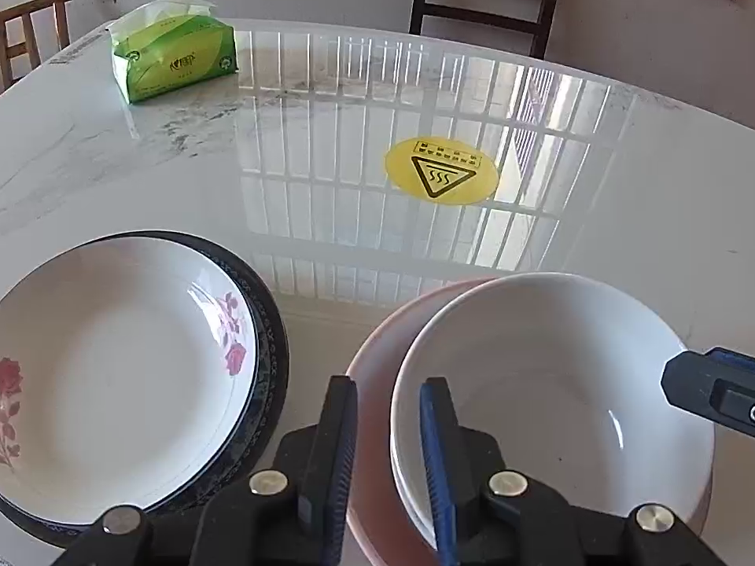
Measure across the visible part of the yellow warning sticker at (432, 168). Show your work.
Real span ≈ 9.7 cm
Opposite edges: (384, 158), (497, 183)
Span in pixels = √((497 - 384)² + (183 - 158)²) = 116 px
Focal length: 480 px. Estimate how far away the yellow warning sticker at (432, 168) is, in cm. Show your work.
Distance from the camera = focal length · real span / span in pixels = 480 · 9.7 / 116 = 40.1 cm
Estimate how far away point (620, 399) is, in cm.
15.8
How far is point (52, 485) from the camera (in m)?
0.17
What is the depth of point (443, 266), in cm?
31.9
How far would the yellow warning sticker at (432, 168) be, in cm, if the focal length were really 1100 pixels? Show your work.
Distance from the camera = focal length · real span / span in pixels = 1100 · 9.7 / 116 = 92.0 cm
